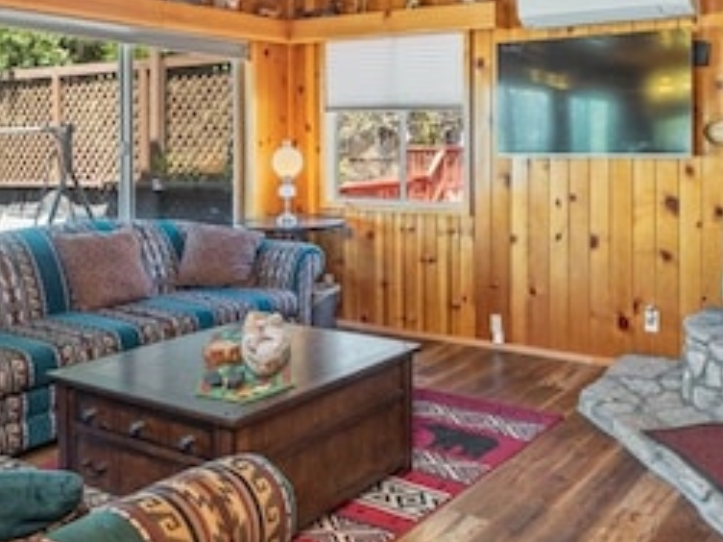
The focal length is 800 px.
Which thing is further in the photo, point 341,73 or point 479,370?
point 341,73

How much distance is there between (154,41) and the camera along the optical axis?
5067 mm

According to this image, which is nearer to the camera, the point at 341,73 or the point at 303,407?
the point at 303,407

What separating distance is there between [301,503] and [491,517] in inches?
25.6

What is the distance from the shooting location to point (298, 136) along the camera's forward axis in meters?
5.86

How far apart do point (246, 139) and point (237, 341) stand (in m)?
3.01

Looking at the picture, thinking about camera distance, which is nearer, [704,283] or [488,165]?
[704,283]

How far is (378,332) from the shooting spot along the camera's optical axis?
5508mm

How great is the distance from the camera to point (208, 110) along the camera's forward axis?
567 cm

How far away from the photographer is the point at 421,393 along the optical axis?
13.8 ft

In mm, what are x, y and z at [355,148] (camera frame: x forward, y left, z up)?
(5610, 12, 875)

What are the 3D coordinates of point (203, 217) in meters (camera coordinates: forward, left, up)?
(5.72, 1.03, 0.40)

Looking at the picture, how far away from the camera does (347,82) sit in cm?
549

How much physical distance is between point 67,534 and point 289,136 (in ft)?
15.5

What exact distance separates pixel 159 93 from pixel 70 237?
55.7 inches

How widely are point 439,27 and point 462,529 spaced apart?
311 centimetres

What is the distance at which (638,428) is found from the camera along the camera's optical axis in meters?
3.36

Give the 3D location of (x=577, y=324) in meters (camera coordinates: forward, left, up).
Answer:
(4.67, -1.29, -0.30)

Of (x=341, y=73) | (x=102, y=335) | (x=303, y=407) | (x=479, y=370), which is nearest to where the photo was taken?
(x=303, y=407)

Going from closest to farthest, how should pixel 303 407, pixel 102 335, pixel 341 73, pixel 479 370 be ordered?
pixel 303 407 → pixel 102 335 → pixel 479 370 → pixel 341 73

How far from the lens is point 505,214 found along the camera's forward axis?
4.90m

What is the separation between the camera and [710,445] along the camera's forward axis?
311 centimetres

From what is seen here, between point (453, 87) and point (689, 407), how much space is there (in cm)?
246
